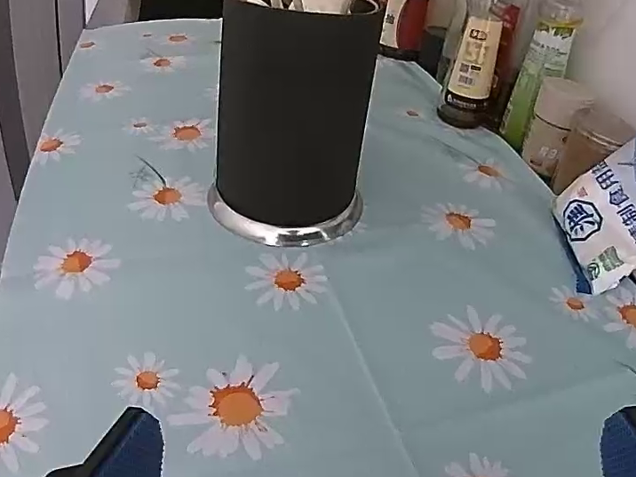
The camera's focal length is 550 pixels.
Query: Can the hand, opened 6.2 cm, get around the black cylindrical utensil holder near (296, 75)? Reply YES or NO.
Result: NO
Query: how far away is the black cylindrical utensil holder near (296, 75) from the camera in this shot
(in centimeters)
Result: approx. 31 cm
